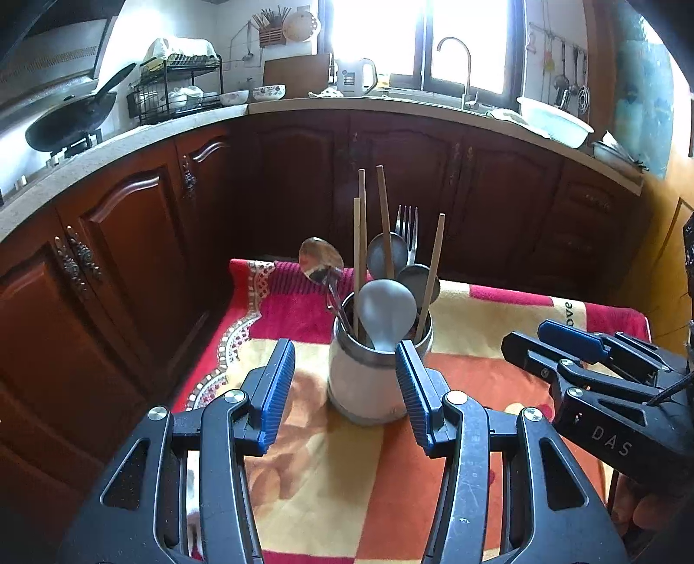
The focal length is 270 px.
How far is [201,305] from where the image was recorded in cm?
86.4

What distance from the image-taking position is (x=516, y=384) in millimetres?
294

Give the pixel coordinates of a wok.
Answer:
(69,117)

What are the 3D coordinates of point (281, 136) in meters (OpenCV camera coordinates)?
(-0.235, -0.557, 0.882)

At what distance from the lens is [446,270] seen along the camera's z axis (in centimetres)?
110.6

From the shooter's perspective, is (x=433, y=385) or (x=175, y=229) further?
(x=175, y=229)

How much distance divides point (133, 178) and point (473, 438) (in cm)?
74.3

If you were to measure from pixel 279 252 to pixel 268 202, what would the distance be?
0.868 ft

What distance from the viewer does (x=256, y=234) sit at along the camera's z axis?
1.185 metres

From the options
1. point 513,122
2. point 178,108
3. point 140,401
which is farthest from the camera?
point 178,108

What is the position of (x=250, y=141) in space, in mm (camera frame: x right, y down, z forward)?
(-368, -561, 902)

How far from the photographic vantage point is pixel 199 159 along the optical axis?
0.691 metres

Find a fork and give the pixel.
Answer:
[406, 227]

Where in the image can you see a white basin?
(555,119)

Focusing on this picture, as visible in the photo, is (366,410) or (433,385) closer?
(433,385)

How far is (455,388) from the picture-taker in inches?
11.76

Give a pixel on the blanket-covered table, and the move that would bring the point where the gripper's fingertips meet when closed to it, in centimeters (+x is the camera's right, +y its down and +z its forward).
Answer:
[476, 377], offset (17.7, 8.9, 17.8)

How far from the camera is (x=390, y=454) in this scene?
24.0 centimetres

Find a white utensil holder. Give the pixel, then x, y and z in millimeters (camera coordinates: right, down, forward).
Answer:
(367, 382), at (20, 83, 215)

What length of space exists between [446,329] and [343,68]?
1242 mm

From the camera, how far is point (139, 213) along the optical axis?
0.514 metres

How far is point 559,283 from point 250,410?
53.79 inches
